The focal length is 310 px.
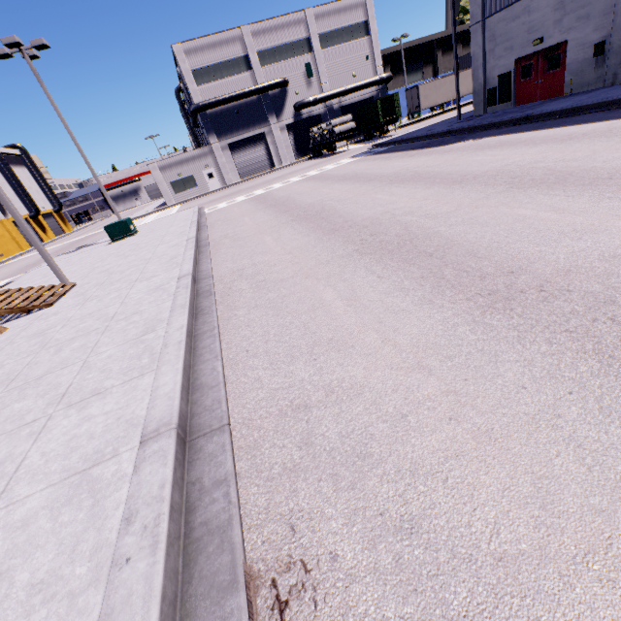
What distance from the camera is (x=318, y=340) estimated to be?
3820 mm

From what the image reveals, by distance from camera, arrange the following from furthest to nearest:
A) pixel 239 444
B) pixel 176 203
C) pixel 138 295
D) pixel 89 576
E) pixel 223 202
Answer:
pixel 176 203
pixel 223 202
pixel 138 295
pixel 239 444
pixel 89 576

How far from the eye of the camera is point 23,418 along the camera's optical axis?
3.72 m

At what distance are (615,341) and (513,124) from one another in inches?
631

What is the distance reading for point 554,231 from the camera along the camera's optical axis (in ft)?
14.6

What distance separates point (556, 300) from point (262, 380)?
3.19 meters

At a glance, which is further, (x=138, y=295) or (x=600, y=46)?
(x=600, y=46)

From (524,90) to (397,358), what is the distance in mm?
23154

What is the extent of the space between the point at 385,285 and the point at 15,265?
39979mm

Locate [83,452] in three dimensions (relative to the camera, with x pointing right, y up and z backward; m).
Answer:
(-2.09, -1.31, -2.87)

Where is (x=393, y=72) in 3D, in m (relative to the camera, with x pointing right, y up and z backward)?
(13.82, 39.68, -51.72)

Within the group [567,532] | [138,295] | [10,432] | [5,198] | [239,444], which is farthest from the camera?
[5,198]

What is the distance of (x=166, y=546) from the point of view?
1.90m

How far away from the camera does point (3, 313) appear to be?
326 inches

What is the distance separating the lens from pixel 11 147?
188ft

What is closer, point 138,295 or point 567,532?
point 567,532

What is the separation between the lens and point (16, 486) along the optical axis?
8.98ft

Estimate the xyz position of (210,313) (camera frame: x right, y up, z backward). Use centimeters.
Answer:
(-173, -6, -535)

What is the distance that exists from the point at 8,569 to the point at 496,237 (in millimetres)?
6325

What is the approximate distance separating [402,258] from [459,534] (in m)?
4.10

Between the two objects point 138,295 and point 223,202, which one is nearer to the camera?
point 138,295

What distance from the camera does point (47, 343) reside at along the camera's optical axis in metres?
5.94

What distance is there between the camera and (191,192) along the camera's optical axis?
40156 mm
